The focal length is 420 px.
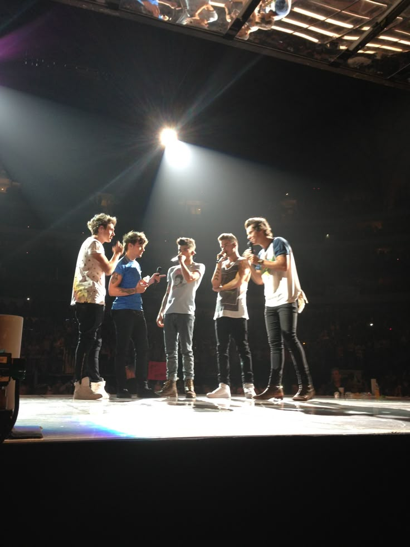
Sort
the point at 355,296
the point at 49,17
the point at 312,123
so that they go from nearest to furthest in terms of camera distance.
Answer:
1. the point at 49,17
2. the point at 312,123
3. the point at 355,296

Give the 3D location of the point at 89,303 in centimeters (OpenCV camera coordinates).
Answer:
(-88, 22, 316)

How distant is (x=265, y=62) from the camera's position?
5.63m

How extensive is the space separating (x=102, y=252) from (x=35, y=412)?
4.52 feet

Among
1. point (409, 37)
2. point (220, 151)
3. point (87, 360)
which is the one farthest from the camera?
point (220, 151)

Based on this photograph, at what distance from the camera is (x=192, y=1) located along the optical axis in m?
2.40

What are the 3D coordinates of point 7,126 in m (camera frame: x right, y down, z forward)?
(-4.52, -3.36, 9.53)

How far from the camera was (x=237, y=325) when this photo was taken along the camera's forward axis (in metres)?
3.62

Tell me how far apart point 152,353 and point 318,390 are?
149 inches

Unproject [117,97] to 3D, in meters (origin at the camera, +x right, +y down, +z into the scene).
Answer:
(-1.50, -3.03, 7.18)

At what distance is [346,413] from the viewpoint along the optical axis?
7.76 feet

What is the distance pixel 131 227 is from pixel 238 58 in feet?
22.7

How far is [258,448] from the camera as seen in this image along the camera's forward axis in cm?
133

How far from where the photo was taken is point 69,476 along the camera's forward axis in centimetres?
113

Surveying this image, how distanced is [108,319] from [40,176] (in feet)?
15.6

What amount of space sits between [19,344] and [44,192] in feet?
36.4

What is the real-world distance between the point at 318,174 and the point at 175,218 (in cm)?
451

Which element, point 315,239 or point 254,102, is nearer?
point 254,102

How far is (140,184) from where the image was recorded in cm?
1248

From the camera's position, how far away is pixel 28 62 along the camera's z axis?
6043 mm

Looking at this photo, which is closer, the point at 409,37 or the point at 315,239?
the point at 409,37

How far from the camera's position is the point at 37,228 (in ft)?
36.4

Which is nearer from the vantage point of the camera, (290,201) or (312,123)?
(312,123)
